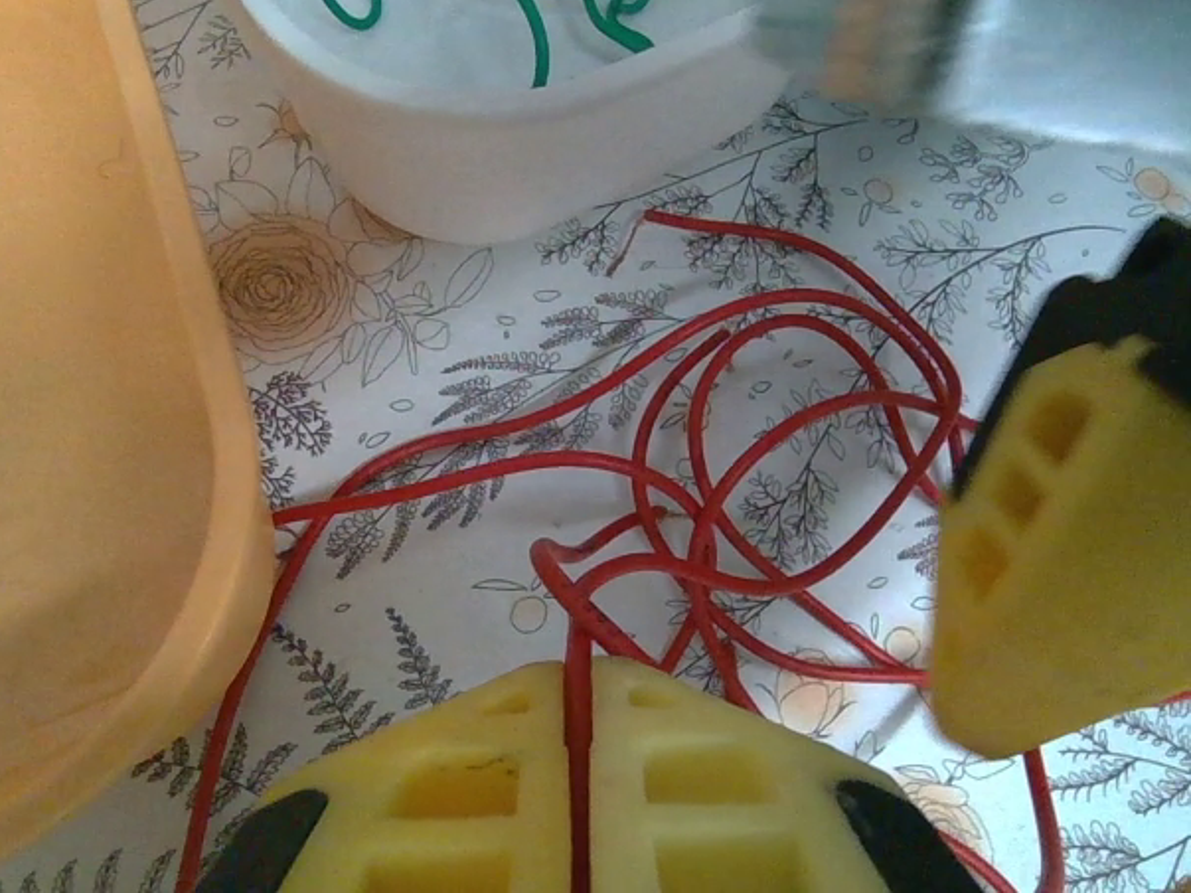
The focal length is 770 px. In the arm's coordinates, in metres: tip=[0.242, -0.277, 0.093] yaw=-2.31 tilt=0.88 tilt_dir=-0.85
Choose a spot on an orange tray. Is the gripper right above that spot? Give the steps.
Orange tray: at (99, 552)
Where the gripper would land: (533, 727)
Gap right in the image ≈ -0.093 m
Gap up in the image ≈ 0.035 m
Image right, in the arm's axes = (cos(yaw), sin(yaw)) = (cos(-2.31), sin(-2.31)) = (-0.674, -0.739)
Image up, in the arm's axes = (-sin(yaw), cos(yaw)) = (0.739, -0.674)
Move = gap right × image right + gap up × image up = -0.093 × (-0.674, -0.739) + 0.035 × (0.739, -0.674) = (0.089, 0.045) m
New position = tip + move = (0.242, -0.277) + (0.089, 0.045) = (0.331, -0.232) m
Length of the move = √(0.089² + 0.045²) = 0.100 m
Lined up (within 0.02 m)? 0.100 ≥ 0.02, so no
